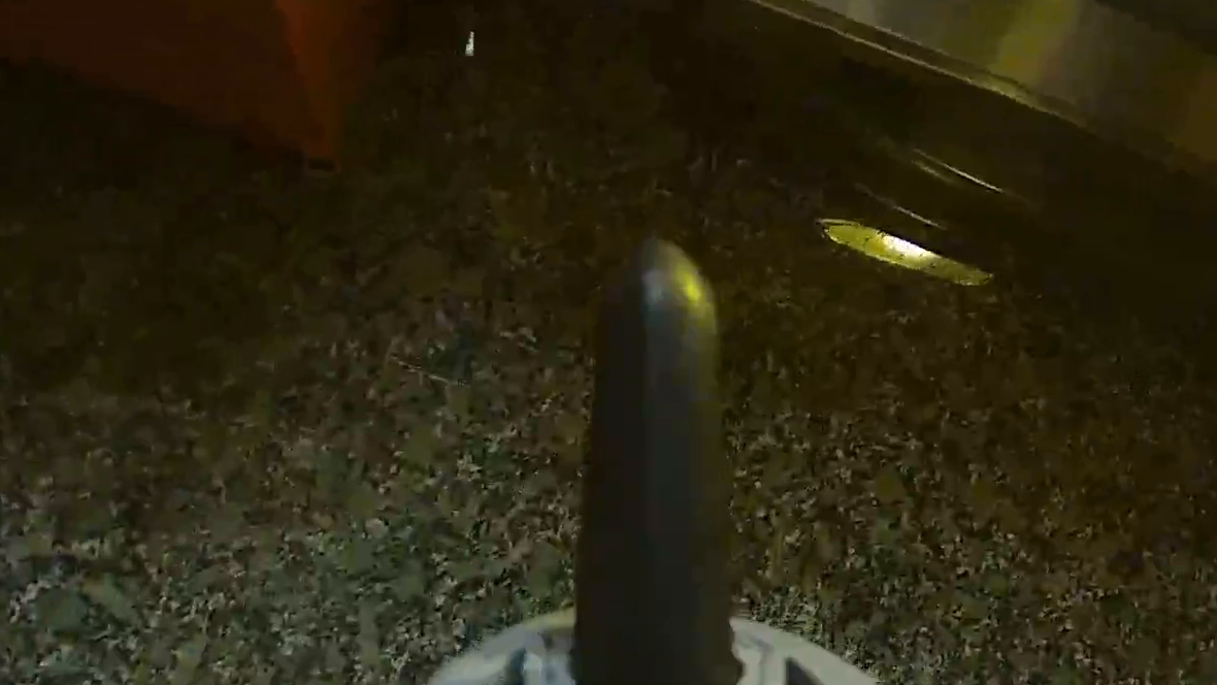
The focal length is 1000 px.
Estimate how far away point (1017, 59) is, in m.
0.55
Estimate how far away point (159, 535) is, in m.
0.48
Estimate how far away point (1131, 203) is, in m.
0.58
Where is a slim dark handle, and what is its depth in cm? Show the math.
Position in the image: (654, 415)
Edges: (575, 639), (732, 630)
Size in the image = sqrt((732 - 575)^2 + (639 - 630)^2) = 157 px
Real size ≈ 1.6 cm
Depth = focal length * real size / size in the image = 1000 * 1.6 / 157 = 10.2 cm
